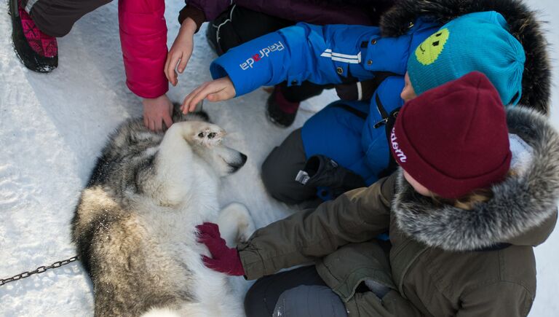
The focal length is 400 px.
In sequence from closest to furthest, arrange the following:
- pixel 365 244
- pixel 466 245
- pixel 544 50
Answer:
pixel 466 245 → pixel 544 50 → pixel 365 244

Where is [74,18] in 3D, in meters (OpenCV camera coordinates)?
(-1.22, -0.83, 2.36)

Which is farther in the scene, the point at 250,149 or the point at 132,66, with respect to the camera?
the point at 250,149

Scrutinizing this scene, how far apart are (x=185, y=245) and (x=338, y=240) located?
35.6 inches

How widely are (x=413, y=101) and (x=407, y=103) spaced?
0.11 feet

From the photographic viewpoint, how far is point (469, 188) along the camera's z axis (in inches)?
58.5

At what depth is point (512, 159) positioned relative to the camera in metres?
1.56

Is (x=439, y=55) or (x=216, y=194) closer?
(x=439, y=55)

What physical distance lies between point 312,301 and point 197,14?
1959mm

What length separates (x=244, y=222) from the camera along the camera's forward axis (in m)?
2.79

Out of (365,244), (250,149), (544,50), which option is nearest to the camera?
(544,50)

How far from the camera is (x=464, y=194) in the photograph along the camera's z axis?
1535 mm

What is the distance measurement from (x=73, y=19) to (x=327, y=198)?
200 cm

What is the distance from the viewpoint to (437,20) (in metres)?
2.18

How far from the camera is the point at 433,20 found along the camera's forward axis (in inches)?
86.8

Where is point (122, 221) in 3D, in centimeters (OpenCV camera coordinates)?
(-92, 37, 232)

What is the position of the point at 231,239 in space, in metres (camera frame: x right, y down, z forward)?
(-0.34, 0.56, 2.76)

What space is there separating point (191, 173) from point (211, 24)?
55.5 inches

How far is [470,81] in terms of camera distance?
1.44 metres

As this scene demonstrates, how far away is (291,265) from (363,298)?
51 cm

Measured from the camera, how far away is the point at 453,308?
180 cm

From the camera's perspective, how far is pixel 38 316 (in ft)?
7.14

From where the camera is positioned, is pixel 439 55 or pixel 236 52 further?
pixel 236 52
